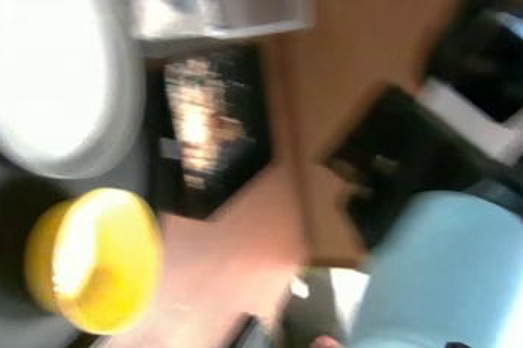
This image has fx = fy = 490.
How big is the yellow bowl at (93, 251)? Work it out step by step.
Real size ≈ 11.4 cm
Edge pixels: (92, 191), (92, 332)
Size in the image = 332 − 191 = 141 px
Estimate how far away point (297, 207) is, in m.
0.911
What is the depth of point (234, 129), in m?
0.686
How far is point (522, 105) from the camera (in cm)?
23.5
